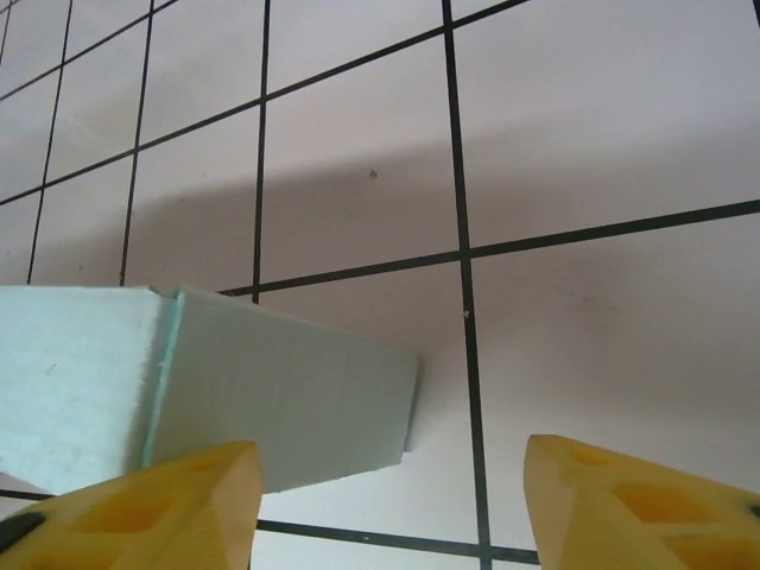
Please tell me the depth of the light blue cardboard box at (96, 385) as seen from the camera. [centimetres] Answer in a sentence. I'd say 8.4 cm.
